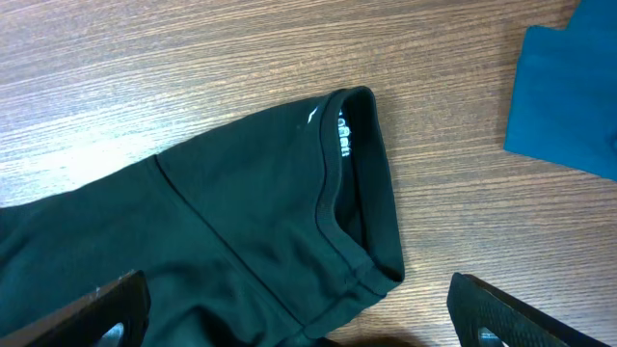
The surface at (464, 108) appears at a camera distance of 8 in.
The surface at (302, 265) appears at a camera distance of 9 in.
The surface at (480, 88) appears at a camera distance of 8 in.
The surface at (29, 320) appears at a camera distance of 9 in.
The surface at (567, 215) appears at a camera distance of 8 in.
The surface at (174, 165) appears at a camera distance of 9 in.
